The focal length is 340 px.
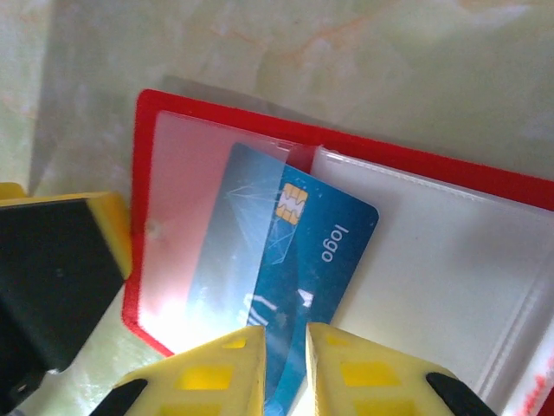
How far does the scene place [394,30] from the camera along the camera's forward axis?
0.306 ft

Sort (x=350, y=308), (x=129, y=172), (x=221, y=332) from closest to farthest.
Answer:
(x=350, y=308), (x=221, y=332), (x=129, y=172)

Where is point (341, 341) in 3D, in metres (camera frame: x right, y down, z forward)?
(0.015, 0.031, 0.079)

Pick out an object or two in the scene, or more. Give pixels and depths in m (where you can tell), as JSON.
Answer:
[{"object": "clear plastic pocket", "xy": [173, 199]}, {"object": "open bright-red book-fold card holder", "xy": [144, 173], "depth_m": 0.145}, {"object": "blue rectangular chip card", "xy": [303, 243], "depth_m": 0.107}]

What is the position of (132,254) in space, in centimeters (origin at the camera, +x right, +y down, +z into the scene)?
(-6.7, 2.1, 15.4)

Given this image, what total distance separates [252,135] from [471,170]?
0.220ft

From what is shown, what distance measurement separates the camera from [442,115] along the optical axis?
90mm

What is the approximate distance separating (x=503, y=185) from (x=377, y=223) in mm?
32

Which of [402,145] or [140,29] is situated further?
[140,29]

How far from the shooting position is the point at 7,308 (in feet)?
0.322

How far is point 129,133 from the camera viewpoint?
151mm

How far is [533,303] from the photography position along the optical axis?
8.0cm

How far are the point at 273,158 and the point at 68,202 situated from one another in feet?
0.227

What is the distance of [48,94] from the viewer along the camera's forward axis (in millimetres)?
181

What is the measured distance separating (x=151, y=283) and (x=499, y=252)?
0.437 ft

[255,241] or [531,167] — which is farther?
[255,241]

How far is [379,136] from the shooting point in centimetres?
9.8

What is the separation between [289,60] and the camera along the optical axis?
0.109 m
